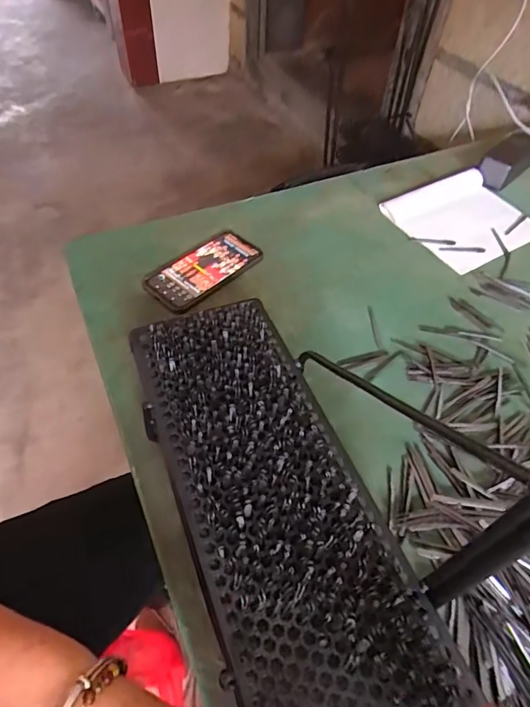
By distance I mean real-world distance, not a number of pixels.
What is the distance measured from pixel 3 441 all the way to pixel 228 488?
0.977 m

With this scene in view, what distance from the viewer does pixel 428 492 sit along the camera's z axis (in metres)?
0.450

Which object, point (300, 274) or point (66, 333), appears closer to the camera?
point (300, 274)

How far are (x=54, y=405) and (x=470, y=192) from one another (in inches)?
41.41

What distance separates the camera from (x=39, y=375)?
1.237 metres

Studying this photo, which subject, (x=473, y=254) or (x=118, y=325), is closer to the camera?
(x=118, y=325)

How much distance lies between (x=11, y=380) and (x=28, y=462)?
0.823 ft

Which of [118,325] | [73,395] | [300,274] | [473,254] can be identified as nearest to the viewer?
[118,325]

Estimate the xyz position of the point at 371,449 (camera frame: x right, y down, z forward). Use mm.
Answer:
(112, 100, 495)

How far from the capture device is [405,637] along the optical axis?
1.026 ft

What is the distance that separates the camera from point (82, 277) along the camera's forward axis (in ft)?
2.054

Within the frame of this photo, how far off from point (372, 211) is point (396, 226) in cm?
4.8

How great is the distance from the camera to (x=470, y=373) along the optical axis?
0.547 m

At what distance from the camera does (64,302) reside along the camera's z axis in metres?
1.360

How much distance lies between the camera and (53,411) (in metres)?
1.163

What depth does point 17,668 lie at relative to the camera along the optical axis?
0.245 metres

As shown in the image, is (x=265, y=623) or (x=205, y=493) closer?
(x=265, y=623)

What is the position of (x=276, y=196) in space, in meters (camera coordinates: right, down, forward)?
(0.019, -0.259, 0.749)

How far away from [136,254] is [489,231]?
1.766 feet

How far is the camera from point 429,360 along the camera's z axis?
557 mm

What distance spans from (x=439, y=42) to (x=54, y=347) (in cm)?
136.9

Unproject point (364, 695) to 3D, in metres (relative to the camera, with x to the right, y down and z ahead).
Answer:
(0.062, 0.212, 0.301)

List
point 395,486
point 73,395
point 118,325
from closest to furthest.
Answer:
1. point 395,486
2. point 118,325
3. point 73,395
